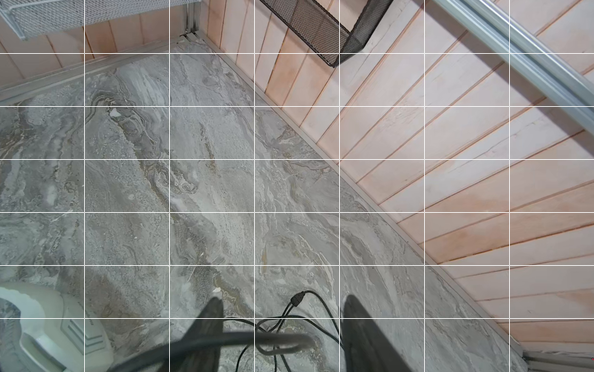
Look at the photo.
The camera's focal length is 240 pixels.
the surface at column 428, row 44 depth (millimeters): 398
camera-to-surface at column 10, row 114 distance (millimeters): 379
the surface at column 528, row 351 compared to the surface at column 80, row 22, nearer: surface at column 80, row 22
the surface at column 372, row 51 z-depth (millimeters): 449
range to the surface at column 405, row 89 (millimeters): 457
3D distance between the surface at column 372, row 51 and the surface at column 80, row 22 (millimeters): 502
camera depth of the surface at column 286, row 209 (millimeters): 512
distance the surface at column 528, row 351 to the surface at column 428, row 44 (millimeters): 708
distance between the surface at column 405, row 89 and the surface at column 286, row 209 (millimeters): 322
